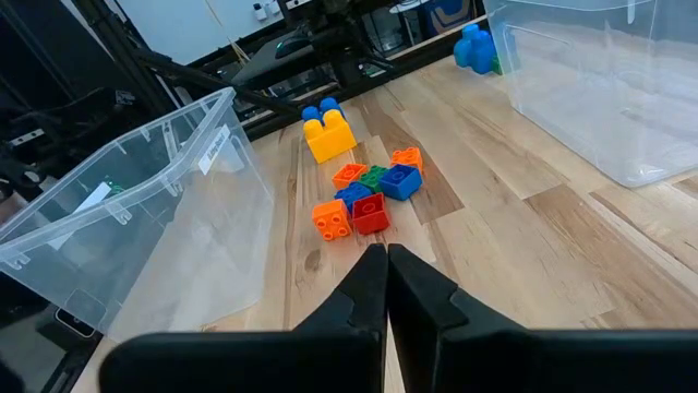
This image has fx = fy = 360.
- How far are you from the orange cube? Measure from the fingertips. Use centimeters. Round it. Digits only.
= 24
